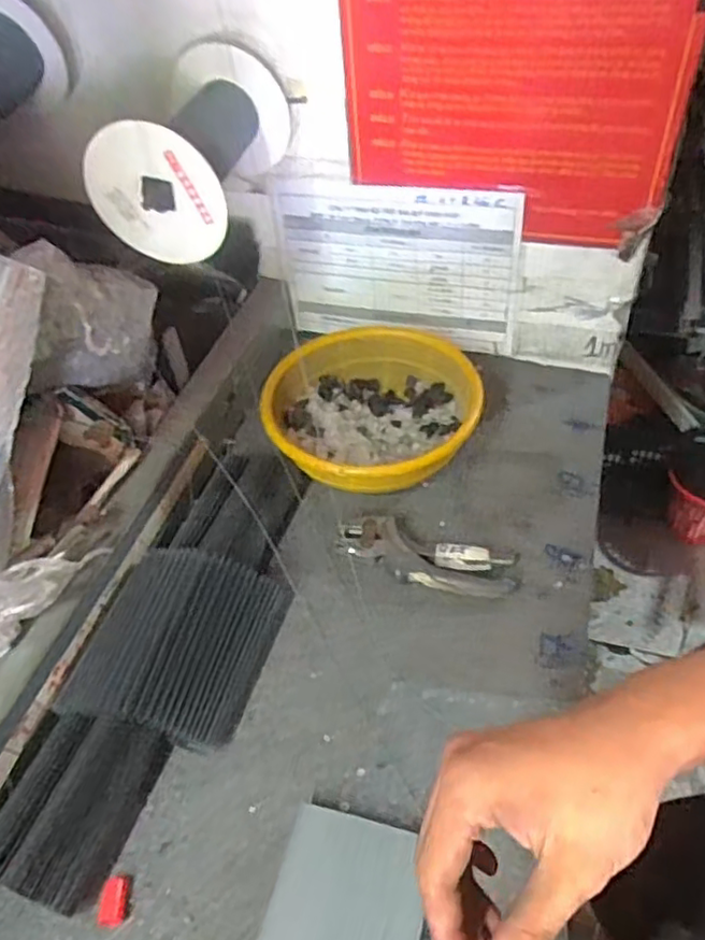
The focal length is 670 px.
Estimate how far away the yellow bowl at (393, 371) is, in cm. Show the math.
Edge pixels: (259, 407), (484, 407)
Physical span parallel to the image plane: about 25.5 cm
Apparent span = 484 - 259 = 225 px
Distance from the camera = focal length * physical span / apparent span = 670 * 25.5 / 225 = 75.9 cm
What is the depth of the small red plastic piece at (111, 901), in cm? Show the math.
Edge pixels: (116, 875), (111, 928)
Physical span parallel to the image plane: about 3.8 cm
Apparent span = sqrt((116 - 111)^2 + (928 - 875)^2) = 53 px
Distance from the camera = focal length * physical span / apparent span = 670 * 3.8 / 53 = 48.0 cm
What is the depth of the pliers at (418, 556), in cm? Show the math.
Edge pixels: (340, 530), (517, 589)
Physical span parallel to the image plane: about 18.3 cm
Apparent span = sqrt((517 - 340)^2 + (589 - 530)^2) = 187 px
Distance from the camera = focal length * physical span / apparent span = 670 * 18.3 / 187 = 65.6 cm
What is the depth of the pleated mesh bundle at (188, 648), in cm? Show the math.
Edge pixels: (219, 556), (144, 726)
Physical span parallel to the image plane: about 16.1 cm
Apparent span = sqrt((219 - 144)^2 + (726 - 556)^2) = 186 px
Distance from the camera = focal length * physical span / apparent span = 670 * 16.1 / 186 = 58.0 cm
